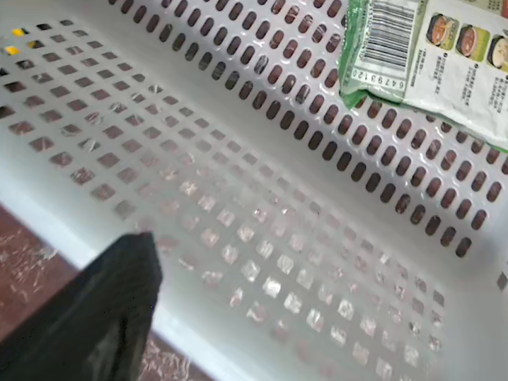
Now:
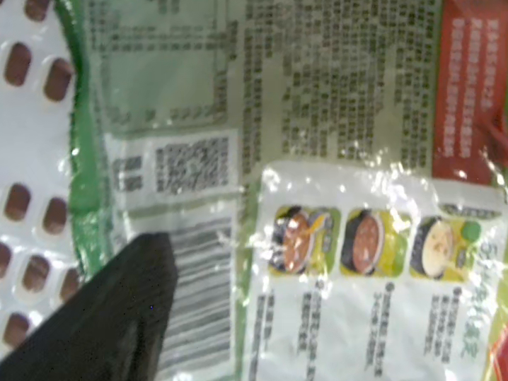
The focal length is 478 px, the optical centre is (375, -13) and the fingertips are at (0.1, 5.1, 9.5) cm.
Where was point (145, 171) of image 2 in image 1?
out of view
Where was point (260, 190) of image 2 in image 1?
[428, 2]
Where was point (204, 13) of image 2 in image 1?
out of view
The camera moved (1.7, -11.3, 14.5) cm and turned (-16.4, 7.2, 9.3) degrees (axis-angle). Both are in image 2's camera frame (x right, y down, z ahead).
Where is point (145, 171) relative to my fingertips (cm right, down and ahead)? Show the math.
Match in image 1: out of view, so can't triangulate
Estimated depth ≈ 10.4 cm
Right of the camera ≈ -5.0 cm
Down from the camera ≈ 3.7 cm
Offset = (right, down, depth) - fingertips = (-5.0, 3.7, 10.4) - (0.1, 5.1, 9.5) = (-5.1, -1.4, 0.9) cm
Between the fingers? no
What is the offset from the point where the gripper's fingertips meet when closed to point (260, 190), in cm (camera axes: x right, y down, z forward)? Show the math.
Match in image 1: (428, 2)
Lens distortion: small
Corrected for the turn = (428, 2) rotated by (16.4, -7.2, -9.3) degrees = (359, -141)
Shift in y = -141 - 190 = -331 px
Pixels from centre = -141 - (-13) = -128 px
Depth = (focal length × move down - pixels from centre × move ahead) / shift = (478 × (-11.3) - (-128) × 14.5) / (-331) = (-5401.4 - (-1856)) / (-331) = -3545.4 / (-331) = 10.7 cm
Right of the camera ≈ -2.6 cm
Down from the camera ≈ 4.2 cm
Offset = (right, down, depth) - fingertips = (-2.6, 4.2, 10.7) - (0.1, 5.1, 9.5) = (-2.7, -0.9, 1.2) cm
Between the fingers? maybe
